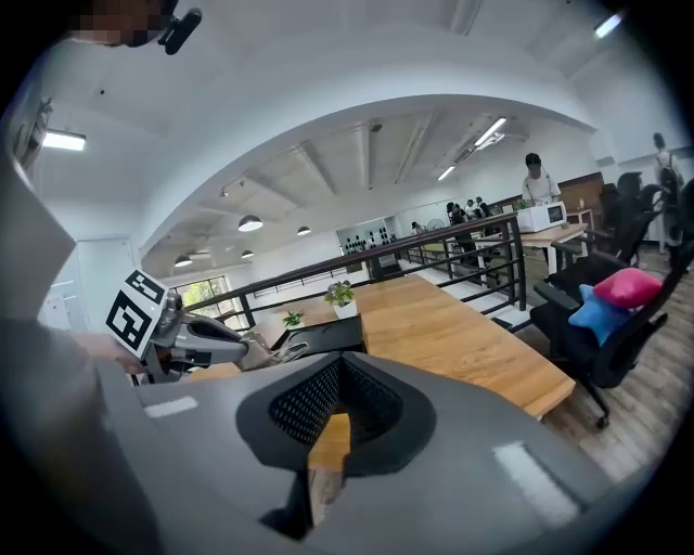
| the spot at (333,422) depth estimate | 0.222 metres |
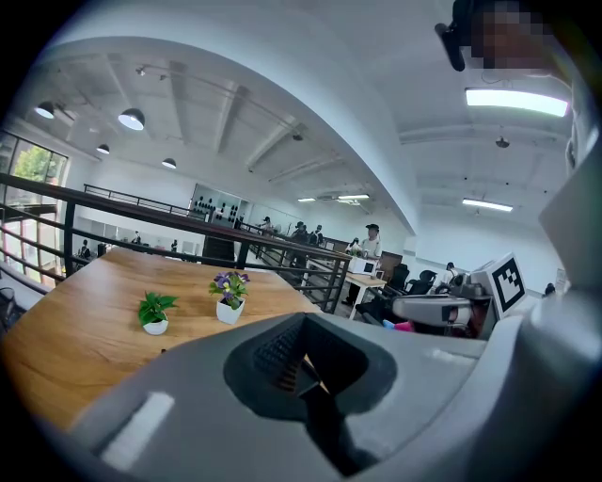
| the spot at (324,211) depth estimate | 5.470 metres |
